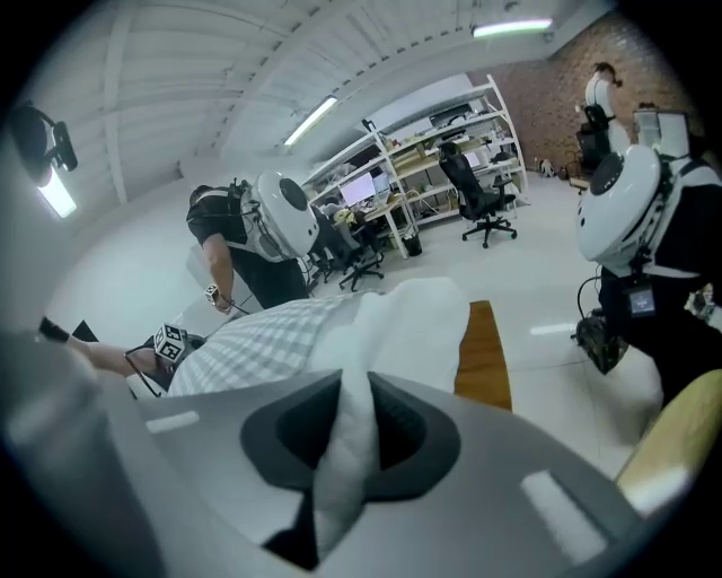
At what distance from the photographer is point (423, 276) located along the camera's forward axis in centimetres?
183.8

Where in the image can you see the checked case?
(254,344)
